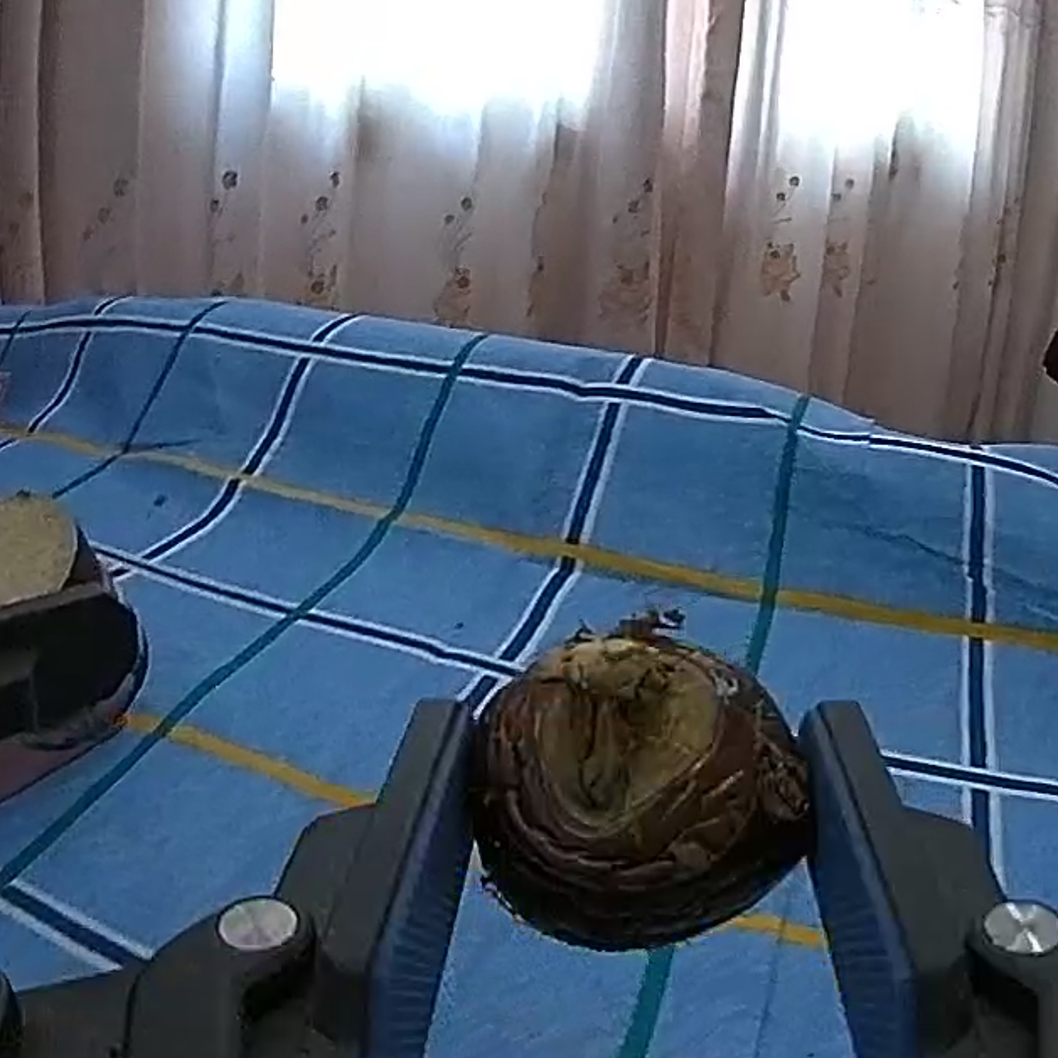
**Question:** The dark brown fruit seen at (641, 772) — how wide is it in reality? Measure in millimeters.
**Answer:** 36 millimeters

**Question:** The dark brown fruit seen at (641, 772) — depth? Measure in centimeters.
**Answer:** 10.3 centimeters

